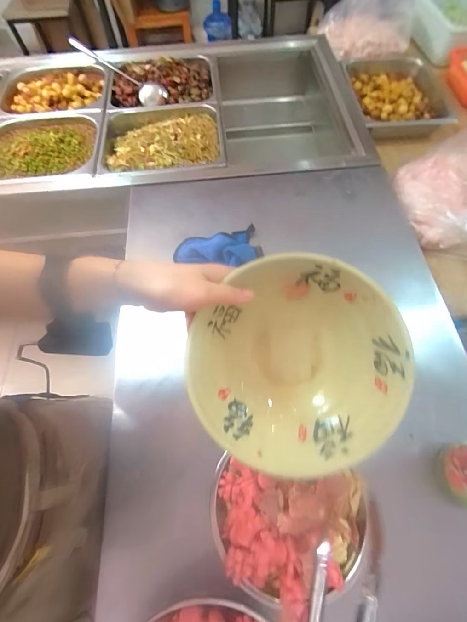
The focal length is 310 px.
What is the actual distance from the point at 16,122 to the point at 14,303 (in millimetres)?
837

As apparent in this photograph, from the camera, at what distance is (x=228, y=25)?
6.773 ft

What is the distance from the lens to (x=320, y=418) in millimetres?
362

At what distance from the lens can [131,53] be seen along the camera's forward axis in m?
0.963

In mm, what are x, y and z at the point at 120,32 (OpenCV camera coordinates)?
(-777, -1925, 2101)

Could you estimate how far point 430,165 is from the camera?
64.0 centimetres

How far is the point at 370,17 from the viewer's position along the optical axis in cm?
93.7

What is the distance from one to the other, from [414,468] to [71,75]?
1.314 metres

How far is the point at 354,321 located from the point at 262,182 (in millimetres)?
490

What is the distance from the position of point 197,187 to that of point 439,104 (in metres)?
0.778

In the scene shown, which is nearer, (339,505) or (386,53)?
(339,505)

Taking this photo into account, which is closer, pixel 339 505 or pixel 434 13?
pixel 339 505

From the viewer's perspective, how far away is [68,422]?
0.435 meters

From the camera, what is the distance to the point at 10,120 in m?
0.858

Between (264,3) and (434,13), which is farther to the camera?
(264,3)

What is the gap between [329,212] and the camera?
0.688 meters

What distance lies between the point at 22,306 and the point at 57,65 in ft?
3.557

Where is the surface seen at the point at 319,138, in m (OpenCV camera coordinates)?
(0.285, -0.569, 1.009)

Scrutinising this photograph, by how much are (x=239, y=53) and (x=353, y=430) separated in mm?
1155

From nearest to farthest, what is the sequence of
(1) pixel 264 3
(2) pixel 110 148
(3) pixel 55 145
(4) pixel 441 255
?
1. (4) pixel 441 255
2. (3) pixel 55 145
3. (2) pixel 110 148
4. (1) pixel 264 3

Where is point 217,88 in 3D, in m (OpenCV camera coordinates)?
(-0.055, -0.796, 1.094)

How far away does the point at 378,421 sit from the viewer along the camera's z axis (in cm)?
32.3

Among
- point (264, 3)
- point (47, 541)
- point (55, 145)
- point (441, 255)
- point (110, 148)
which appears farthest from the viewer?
point (264, 3)
